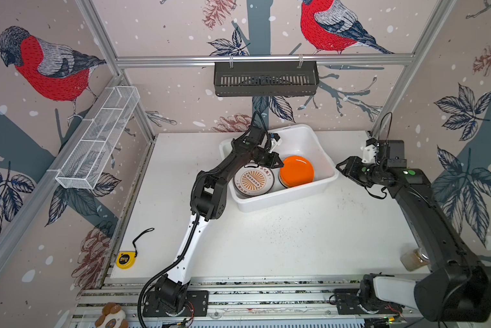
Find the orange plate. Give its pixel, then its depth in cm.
(295, 170), 102.6 cm
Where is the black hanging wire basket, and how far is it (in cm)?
(237, 80), 95.5 cm
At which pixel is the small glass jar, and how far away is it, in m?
(416, 258), 0.758 m
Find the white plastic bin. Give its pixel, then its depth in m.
(303, 140), 1.119 m
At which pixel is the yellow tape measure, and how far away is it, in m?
(124, 259), 0.821 m
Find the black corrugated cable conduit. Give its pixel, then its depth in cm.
(169, 268), 66.0 cm
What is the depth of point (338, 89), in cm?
108.0
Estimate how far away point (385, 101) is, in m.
1.118
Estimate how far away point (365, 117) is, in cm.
119.4
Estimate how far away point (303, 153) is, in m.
1.143
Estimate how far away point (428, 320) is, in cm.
42.8
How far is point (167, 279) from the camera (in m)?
0.663
